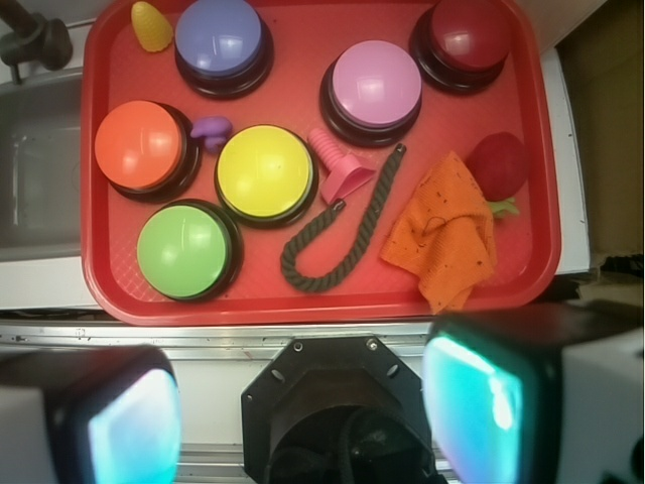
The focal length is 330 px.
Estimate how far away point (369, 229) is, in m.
0.28
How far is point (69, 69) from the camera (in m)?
0.29
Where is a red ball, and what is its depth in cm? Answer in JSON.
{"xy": [499, 164], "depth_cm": 25.3}
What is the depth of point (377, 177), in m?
0.29
